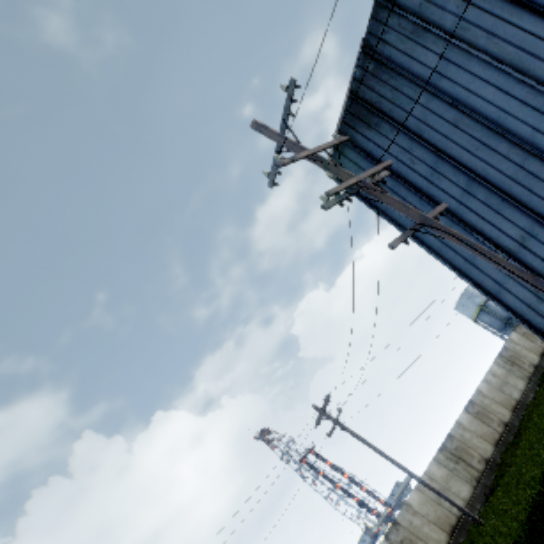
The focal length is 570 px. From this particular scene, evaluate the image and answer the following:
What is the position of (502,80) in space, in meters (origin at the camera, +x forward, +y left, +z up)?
(13.64, -5.89, 4.91)

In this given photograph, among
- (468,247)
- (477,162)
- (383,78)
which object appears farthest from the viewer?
(383,78)

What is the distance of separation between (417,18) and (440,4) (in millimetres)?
784

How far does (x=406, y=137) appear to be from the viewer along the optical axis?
16.5 metres

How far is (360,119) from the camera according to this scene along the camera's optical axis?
1777 cm

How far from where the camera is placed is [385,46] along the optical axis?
16269mm

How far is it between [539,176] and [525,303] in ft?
11.8

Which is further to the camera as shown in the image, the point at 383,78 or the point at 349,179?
the point at 383,78

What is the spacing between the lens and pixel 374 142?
57.6 feet

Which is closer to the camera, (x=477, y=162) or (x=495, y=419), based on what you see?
(x=477, y=162)

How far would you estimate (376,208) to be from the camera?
1823cm

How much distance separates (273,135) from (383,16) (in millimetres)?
7435

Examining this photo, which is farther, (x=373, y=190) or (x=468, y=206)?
(x=468, y=206)

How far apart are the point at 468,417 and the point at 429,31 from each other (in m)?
26.6

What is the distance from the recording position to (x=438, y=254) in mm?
16704

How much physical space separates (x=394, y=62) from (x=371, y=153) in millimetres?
2840

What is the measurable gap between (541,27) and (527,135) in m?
2.52

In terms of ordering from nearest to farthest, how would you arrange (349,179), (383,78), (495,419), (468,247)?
1. (468,247)
2. (349,179)
3. (383,78)
4. (495,419)

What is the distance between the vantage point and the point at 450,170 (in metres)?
15.6

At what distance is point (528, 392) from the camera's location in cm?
3721

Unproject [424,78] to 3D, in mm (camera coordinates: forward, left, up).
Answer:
(15497, -4342, 5467)

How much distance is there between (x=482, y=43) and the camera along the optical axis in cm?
1381
